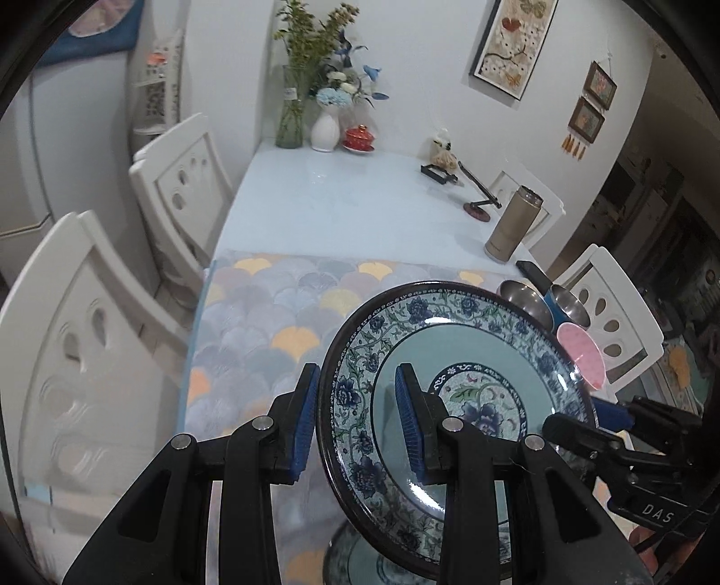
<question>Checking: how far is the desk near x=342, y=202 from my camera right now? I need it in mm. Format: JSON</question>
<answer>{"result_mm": 593}</answer>
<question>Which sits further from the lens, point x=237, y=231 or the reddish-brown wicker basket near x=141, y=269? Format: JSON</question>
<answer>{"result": null}</answer>
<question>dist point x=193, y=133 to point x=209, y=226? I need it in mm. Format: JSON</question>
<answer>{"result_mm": 232}</answer>
